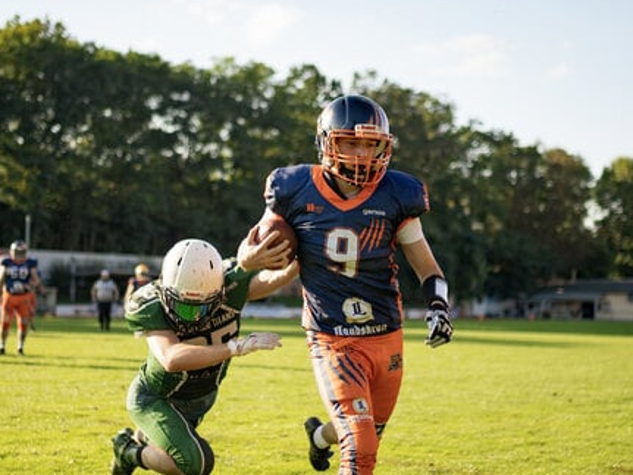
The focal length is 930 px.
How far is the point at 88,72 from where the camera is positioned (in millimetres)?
72116

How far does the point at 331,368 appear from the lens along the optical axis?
20.9 ft

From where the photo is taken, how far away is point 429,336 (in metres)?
6.29

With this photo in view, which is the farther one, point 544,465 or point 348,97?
point 544,465

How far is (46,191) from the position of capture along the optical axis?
68179 millimetres

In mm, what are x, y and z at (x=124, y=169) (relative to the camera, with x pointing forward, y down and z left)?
(75144, -5449, 15542)

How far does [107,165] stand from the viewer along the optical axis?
2921 inches

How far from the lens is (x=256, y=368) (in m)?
21.8

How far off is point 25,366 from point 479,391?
973 cm

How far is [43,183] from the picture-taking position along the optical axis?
68746 millimetres

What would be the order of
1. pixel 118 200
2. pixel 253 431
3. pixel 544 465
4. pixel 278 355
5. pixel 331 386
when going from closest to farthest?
1. pixel 331 386
2. pixel 544 465
3. pixel 253 431
4. pixel 278 355
5. pixel 118 200

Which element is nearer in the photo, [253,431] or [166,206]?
[253,431]

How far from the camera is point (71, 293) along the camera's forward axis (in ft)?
214

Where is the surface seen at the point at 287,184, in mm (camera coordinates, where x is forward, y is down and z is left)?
(6752, -381, 213)

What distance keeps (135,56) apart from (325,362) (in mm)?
74840

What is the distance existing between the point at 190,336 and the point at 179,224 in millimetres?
71514

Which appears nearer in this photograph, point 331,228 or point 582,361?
point 331,228

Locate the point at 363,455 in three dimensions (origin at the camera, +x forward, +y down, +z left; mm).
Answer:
(5916, 1382, -298)

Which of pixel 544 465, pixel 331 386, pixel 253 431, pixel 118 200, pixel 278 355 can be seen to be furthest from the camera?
pixel 118 200

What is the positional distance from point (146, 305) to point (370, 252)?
1858 millimetres

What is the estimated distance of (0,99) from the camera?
6886 cm

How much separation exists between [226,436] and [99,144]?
209ft

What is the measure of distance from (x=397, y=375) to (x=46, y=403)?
890cm
